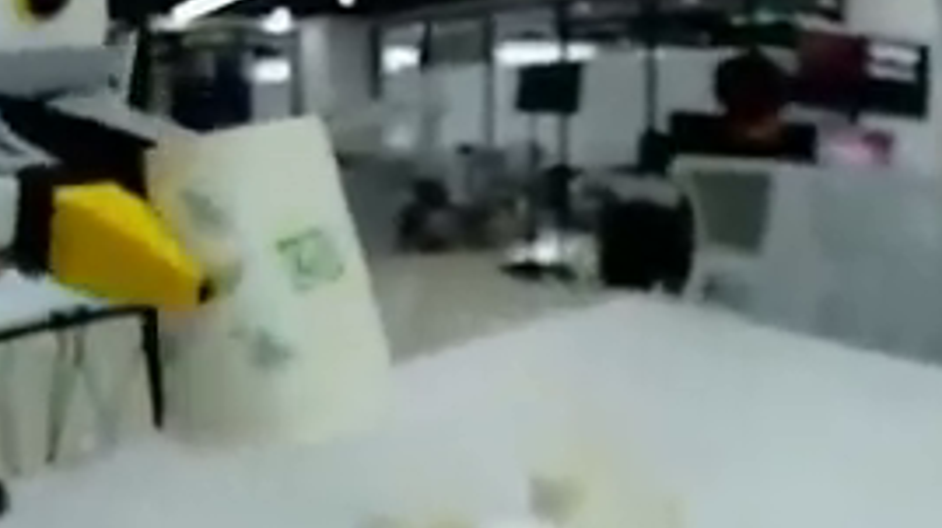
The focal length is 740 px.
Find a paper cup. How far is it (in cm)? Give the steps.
Pixel: (285, 361)
Opposite edges: (257, 126), (281, 443)
Span in the image = √((281 − 257)² + (443 − 126)²) = 318 px
Actual span ≈ 8.0 cm
Distance = focal length × actual span ÷ span in the image = 740 × 8.0 ÷ 318 = 18.6 cm
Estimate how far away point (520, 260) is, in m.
5.279
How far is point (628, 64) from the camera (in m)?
5.414
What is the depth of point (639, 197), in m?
4.623
